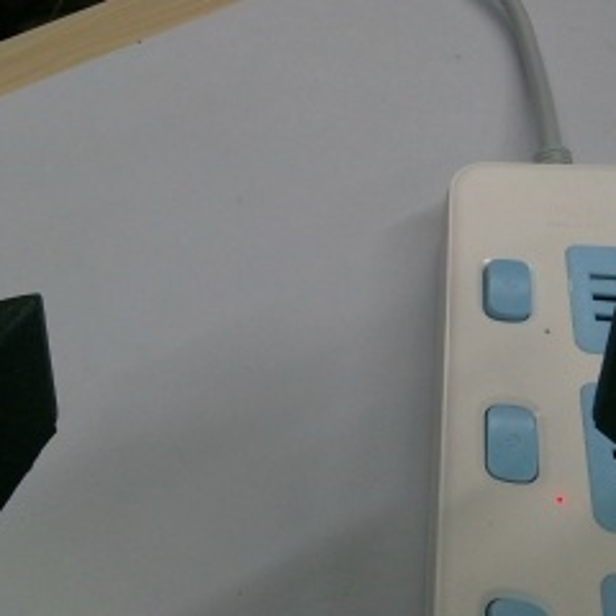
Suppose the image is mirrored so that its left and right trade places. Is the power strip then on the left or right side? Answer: Left.
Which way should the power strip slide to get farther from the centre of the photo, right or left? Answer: Right.
